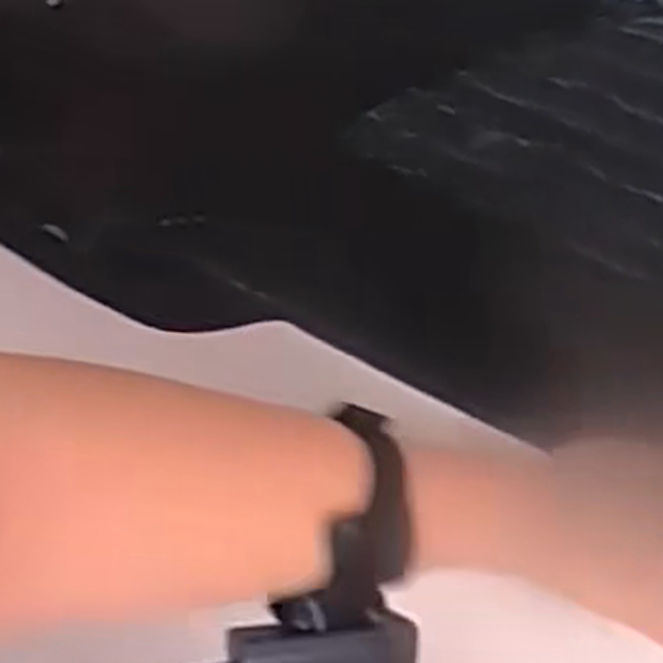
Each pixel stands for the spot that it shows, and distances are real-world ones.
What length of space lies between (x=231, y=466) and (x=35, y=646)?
0.606 feet

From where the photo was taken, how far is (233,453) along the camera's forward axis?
388 millimetres

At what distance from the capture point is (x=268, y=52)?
1.112m

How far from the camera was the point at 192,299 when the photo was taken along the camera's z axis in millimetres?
716

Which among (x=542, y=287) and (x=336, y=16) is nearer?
(x=542, y=287)

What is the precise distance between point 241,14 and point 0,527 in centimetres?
88.6

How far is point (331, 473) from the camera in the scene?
0.408m

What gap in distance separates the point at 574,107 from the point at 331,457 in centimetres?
49.7

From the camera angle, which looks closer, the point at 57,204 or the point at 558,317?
the point at 558,317

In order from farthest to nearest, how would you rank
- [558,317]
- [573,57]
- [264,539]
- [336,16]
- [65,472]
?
[336,16]
[573,57]
[558,317]
[264,539]
[65,472]

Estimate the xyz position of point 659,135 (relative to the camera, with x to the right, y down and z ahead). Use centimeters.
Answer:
(22.5, -13.5, 80.9)

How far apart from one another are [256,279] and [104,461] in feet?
1.230

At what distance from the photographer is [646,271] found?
0.735 m

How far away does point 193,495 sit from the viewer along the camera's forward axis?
1.234 ft

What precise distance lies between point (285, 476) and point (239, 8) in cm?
83.1

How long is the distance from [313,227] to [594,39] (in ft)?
0.917

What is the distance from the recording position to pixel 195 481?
0.377 meters

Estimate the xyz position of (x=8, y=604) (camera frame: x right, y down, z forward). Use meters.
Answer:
(-0.097, 0.081, 0.347)

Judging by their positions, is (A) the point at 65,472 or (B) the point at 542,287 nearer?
(A) the point at 65,472

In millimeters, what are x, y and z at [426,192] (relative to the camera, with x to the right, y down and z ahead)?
(63, -92, 772)

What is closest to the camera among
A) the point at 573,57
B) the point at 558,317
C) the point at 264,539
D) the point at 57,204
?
the point at 264,539

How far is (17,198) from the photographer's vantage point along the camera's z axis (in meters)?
0.776

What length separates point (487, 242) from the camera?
0.745 metres
